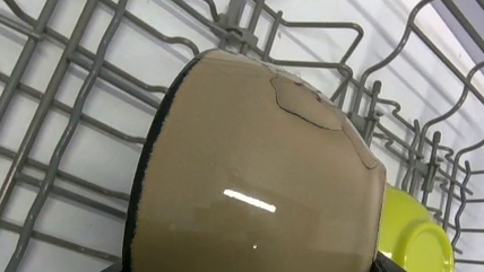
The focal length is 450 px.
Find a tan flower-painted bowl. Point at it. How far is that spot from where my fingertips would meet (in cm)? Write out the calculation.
Where the fingertips would meet: pixel (257, 256), depth: about 14.9 cm
Tan flower-painted bowl: pixel (250, 237), depth: about 10.4 cm
Ahead = object depth - fingertip depth = 10.4 - 14.9 = -4.5 cm
Right of the fingertips: about 0.0 cm
Down from the fingertips: about -1.0 cm
Straight-line distance = sqrt(ahead^2 + right^2 + down^2) = sqrt((-4.5)^2 + 0.0^2 + (-1.0)^2) = 4.6 cm
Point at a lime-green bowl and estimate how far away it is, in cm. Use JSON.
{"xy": [414, 242], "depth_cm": 26.5}
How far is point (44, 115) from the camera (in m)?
0.195
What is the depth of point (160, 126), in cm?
10.7
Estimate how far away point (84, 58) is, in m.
0.209
